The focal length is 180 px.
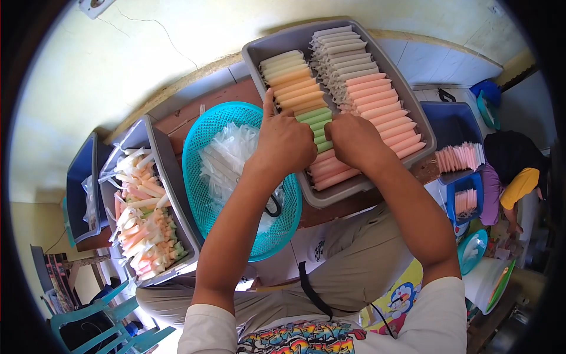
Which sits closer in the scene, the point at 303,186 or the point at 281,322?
the point at 303,186

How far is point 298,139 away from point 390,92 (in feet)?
0.865

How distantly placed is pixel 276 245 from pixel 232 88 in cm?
42.1

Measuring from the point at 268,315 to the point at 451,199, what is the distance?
908 mm

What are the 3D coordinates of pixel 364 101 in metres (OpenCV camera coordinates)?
(0.164, -0.173, 0.324)

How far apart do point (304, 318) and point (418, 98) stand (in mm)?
1077

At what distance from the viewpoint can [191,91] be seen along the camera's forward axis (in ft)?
1.420

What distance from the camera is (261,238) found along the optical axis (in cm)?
37.2

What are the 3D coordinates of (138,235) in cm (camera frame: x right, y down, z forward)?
(-35.3, 12.3, 31.2)

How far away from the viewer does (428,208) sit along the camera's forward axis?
208mm

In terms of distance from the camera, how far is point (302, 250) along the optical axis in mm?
705

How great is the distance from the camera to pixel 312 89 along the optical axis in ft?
1.229

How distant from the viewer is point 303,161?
0.860ft

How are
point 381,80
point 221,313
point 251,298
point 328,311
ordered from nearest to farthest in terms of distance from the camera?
point 221,313 → point 381,80 → point 328,311 → point 251,298

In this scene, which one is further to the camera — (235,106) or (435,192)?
(435,192)

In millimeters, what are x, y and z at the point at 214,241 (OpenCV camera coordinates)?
(-104, 83, 239)

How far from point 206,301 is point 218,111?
1.173 ft

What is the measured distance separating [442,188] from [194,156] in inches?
40.47

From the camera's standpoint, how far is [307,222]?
16.58 inches

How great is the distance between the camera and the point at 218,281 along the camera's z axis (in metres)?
0.239

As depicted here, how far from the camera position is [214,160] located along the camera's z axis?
0.385 metres

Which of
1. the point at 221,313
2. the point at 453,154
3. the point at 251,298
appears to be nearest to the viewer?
the point at 221,313
